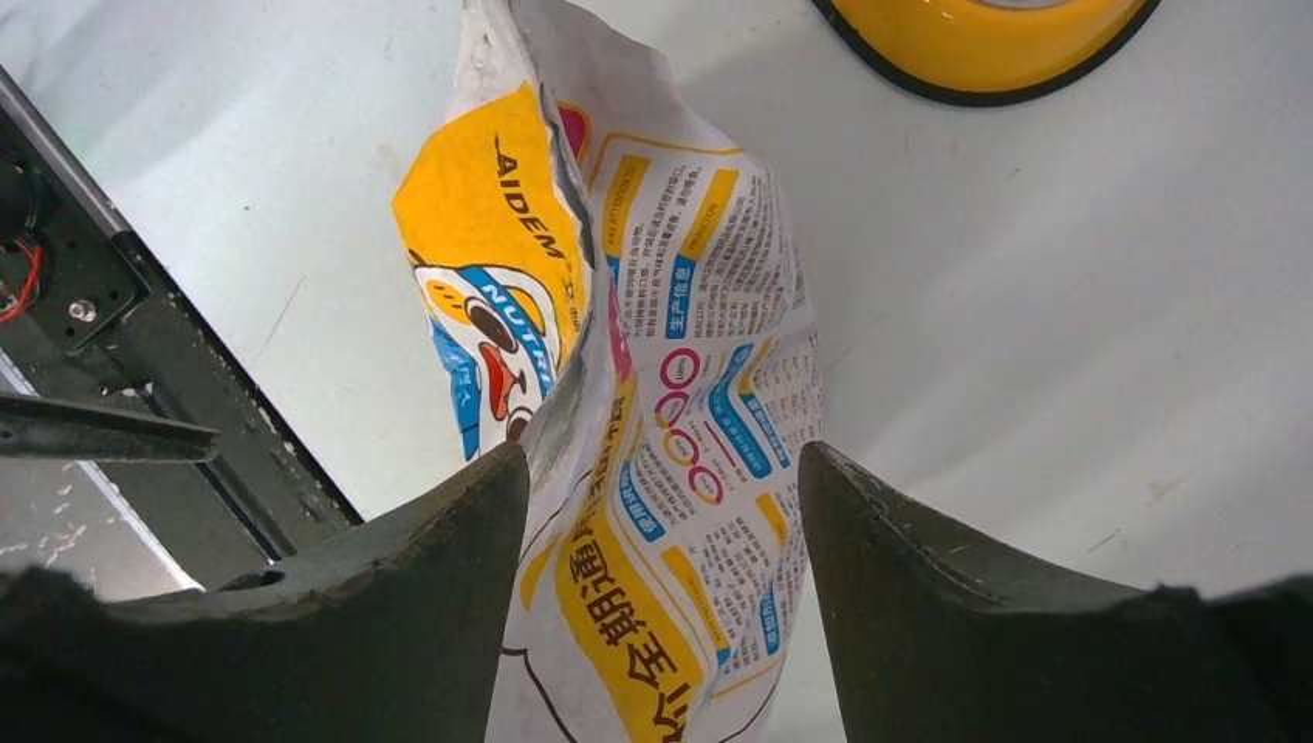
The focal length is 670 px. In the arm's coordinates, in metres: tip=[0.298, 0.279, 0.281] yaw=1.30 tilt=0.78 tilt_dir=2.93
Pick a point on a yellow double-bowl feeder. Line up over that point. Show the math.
Yellow double-bowl feeder: at (973, 53)
Where the gripper would land: (680, 383)
Gap right in the image: about 0.158 m
Gap up in the image: about 0.170 m
Image right, in the arm's axes = (cos(yaw), sin(yaw)) = (cos(1.30), sin(1.30)) = (0.267, 0.964)
Image up, in the arm's axes = (-sin(yaw), cos(yaw)) = (-0.964, 0.267)
Move = gap right * image right + gap up * image up = 0.158 * (0.267, 0.964) + 0.170 * (-0.964, 0.267) = (-0.122, 0.198) m
New position = tip + move = (0.298, 0.279) + (-0.122, 0.198) = (0.176, 0.477) m
Distance to move = sqrt((-0.122)^2 + 0.198^2) = 0.233 m
Lined up before moving (within 0.02 m)? 0.233 >= 0.02, so no
